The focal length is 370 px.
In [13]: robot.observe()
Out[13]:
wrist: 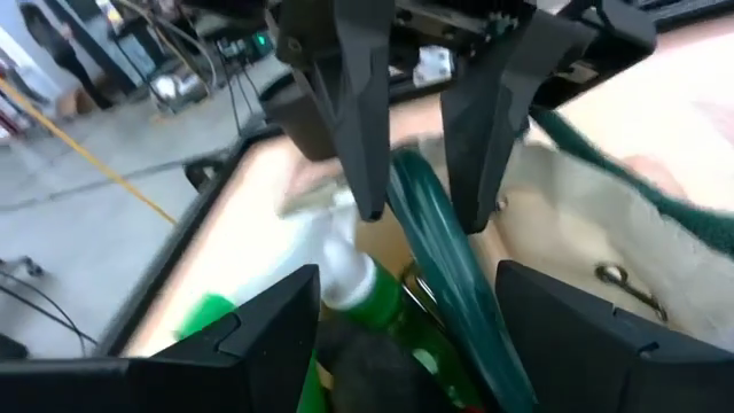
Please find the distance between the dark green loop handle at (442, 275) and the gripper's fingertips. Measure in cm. Around 1.7 cm, I'd say.
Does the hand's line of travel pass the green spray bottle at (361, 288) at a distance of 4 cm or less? Yep
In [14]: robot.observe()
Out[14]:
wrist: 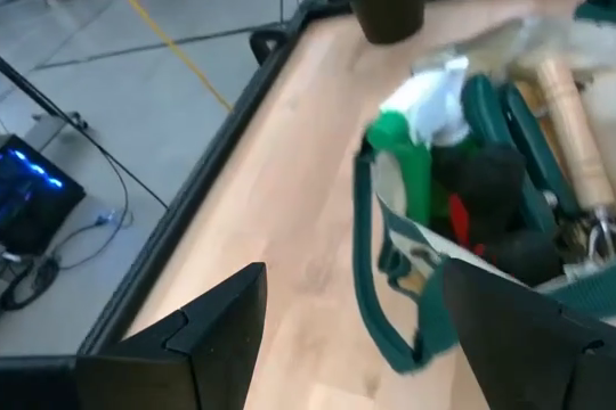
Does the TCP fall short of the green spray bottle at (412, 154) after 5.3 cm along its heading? Yep
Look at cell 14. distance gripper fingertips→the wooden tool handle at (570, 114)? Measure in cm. roughly 17.1 cm
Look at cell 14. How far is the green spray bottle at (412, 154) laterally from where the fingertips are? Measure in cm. It's 3.7 cm right.
